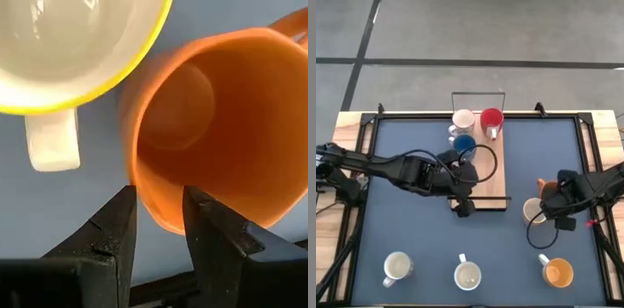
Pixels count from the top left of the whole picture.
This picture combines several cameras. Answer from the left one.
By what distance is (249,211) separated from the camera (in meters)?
0.140

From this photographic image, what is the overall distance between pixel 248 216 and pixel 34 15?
0.535 ft

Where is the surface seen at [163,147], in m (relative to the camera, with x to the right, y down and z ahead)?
(0.007, -0.005, 0.205)

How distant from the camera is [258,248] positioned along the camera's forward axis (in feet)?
0.209

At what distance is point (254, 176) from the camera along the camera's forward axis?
15.5cm

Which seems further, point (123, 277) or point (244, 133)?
point (244, 133)

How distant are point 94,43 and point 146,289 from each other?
203mm

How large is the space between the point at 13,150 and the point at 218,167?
13.7 centimetres

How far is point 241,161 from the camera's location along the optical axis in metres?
0.168

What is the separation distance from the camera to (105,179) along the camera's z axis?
21.1cm

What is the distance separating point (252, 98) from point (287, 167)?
43 mm

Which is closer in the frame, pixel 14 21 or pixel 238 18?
pixel 14 21

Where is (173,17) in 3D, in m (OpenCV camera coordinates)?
(0.013, -0.091, 0.189)

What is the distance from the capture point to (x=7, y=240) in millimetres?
208

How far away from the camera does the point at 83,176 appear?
0.206 m

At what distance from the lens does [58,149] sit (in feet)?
0.380

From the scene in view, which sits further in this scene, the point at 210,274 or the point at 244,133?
the point at 244,133
